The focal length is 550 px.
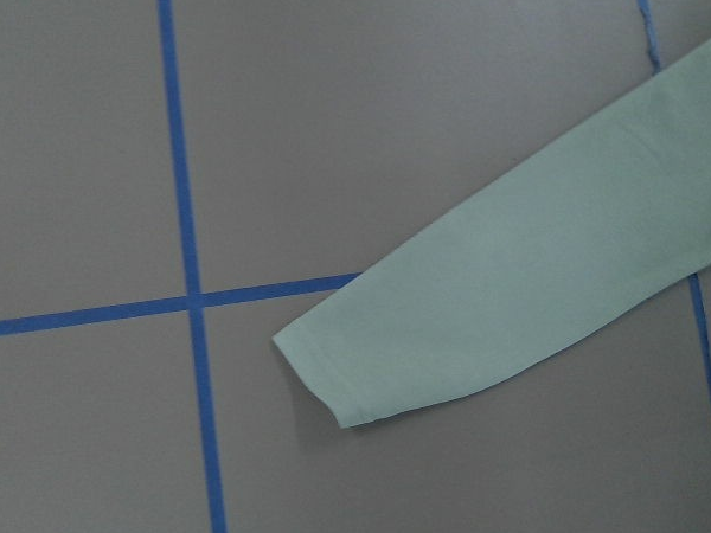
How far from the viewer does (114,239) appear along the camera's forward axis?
38.2 cm

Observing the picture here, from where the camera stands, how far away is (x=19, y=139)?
1.244ft

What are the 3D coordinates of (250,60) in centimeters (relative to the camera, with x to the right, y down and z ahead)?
(-7.8, -15.3, 41.3)

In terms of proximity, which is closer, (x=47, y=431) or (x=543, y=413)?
(x=47, y=431)

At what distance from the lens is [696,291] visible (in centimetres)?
45.4

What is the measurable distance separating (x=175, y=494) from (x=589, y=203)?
0.379m

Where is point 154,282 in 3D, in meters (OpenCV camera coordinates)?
(-0.139, 0.011, 0.383)

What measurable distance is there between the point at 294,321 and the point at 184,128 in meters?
0.160

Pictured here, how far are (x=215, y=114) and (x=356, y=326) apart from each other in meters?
0.186

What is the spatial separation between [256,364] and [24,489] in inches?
6.57

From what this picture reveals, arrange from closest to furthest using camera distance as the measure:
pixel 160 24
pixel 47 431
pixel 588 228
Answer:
pixel 47 431
pixel 160 24
pixel 588 228

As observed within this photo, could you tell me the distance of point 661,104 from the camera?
1.541ft

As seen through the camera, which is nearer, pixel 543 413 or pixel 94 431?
pixel 94 431

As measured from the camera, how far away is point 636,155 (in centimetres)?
46.0

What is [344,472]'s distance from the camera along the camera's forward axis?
1.281 ft

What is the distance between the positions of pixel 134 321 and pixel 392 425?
197mm

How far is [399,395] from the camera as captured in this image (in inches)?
15.41

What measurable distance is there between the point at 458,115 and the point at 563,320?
18.1 centimetres

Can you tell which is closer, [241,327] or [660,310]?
[241,327]

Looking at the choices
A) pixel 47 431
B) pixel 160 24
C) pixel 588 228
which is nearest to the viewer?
pixel 47 431

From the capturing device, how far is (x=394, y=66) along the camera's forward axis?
43.2cm

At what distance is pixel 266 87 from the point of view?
0.413 m

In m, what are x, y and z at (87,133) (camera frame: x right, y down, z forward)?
(-0.188, -0.093, 0.387)
